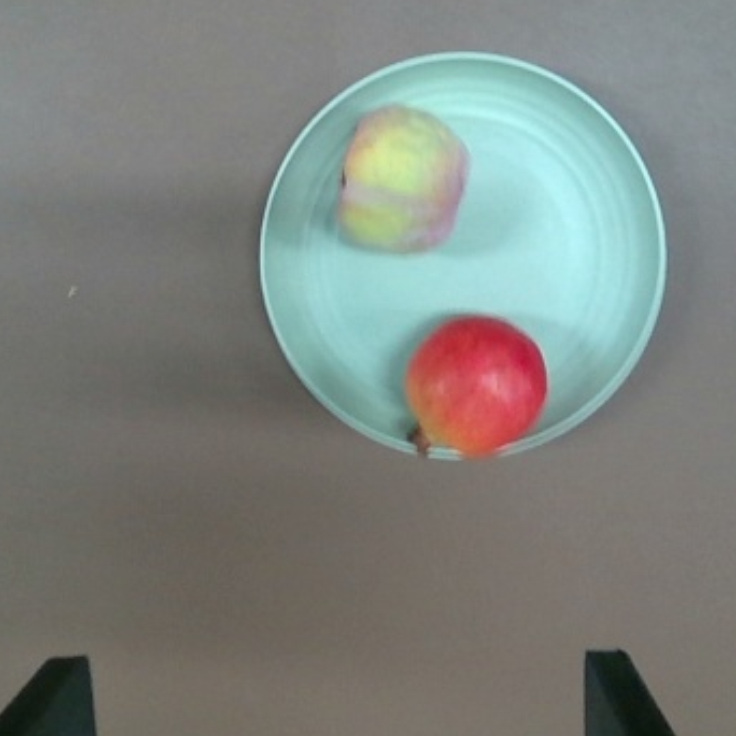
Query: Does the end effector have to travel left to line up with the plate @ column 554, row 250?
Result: no
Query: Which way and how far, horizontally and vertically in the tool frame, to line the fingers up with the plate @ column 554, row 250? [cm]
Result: Shift 10.4cm right and 8.7cm up.
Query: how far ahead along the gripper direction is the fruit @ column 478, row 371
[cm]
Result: I'd say 27.4cm.
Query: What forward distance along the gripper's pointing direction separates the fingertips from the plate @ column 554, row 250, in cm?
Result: Approx. 32.0cm.
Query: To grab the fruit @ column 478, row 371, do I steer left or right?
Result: Right.
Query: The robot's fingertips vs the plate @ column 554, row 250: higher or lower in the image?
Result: In the image, the robot's fingertips appear lower than the plate @ column 554, row 250.
